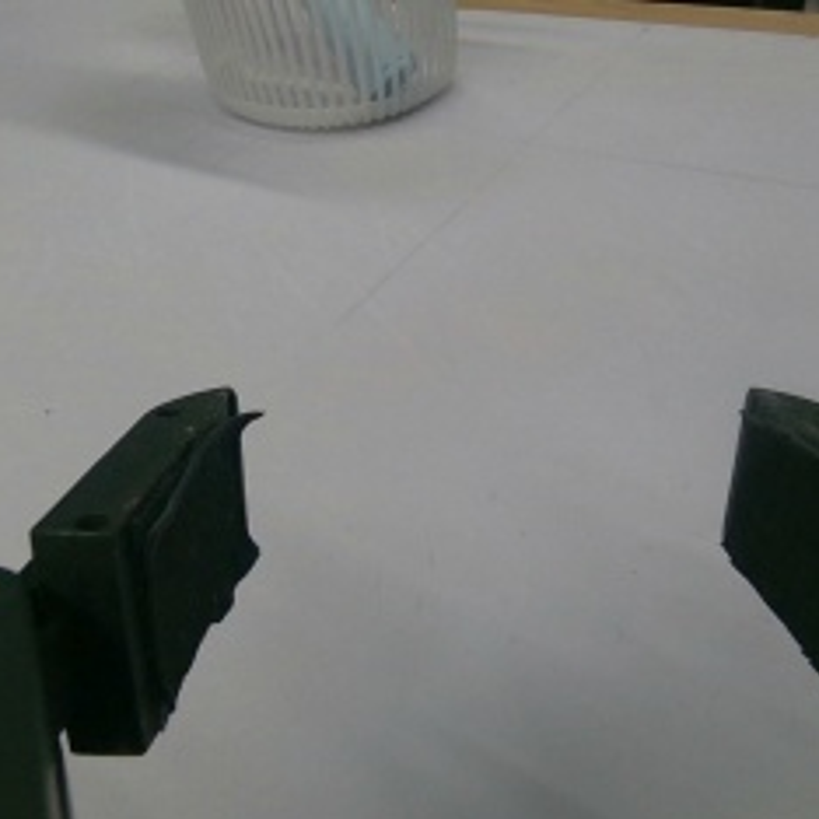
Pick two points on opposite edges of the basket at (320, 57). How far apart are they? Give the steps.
True size ~ 11.7 cm
Edges: (201, 66), (456, 66)
Apparent size = 456 - 201 = 255 px
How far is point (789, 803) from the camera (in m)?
0.13
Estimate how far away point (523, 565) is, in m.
0.17
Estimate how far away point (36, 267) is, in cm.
28.1
